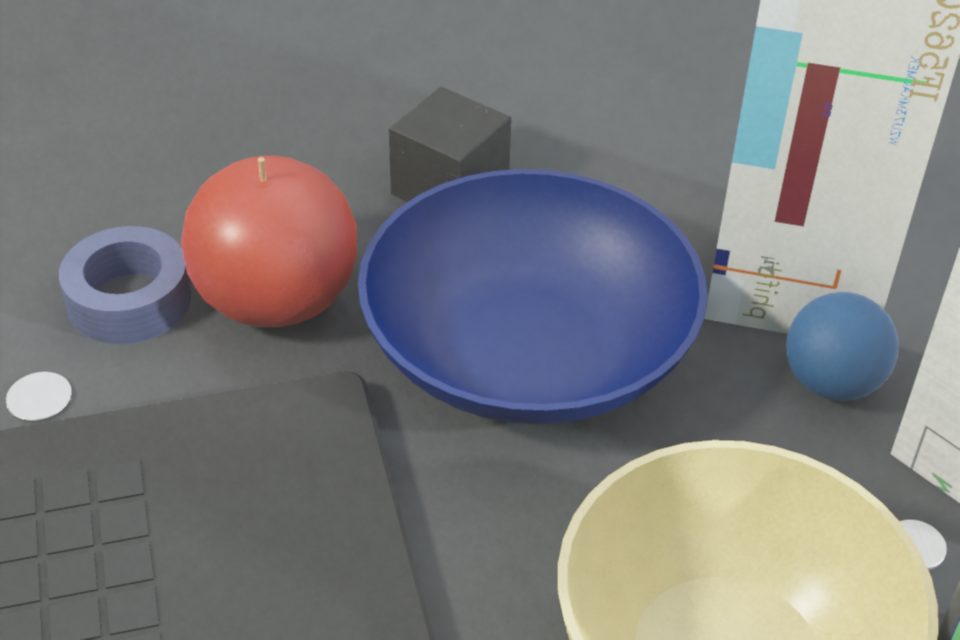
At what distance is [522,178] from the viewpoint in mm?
625

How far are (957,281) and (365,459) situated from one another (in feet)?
0.72

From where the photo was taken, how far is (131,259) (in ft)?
2.04

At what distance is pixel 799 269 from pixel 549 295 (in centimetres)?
10.4

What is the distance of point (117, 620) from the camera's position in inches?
19.32

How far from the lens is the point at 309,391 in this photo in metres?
0.57

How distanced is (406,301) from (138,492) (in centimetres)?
13.7

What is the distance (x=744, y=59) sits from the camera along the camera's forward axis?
74.9cm

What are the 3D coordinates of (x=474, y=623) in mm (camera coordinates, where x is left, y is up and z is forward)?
(2, -105, 508)

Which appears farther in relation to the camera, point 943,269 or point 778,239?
point 943,269

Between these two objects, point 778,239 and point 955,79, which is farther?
point 955,79

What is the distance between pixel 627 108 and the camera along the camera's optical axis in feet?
2.36

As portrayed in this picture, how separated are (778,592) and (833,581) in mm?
20

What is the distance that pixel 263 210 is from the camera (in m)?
0.56

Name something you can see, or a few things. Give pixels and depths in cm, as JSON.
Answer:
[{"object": "ball", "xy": [842, 346], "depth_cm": 55.5}, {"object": "coin", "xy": [39, 397], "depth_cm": 57.5}]

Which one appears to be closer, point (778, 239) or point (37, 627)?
point (37, 627)

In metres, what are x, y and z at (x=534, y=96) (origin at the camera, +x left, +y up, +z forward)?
(-0.027, 0.110, 0.724)

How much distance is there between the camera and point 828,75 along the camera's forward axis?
0.52m
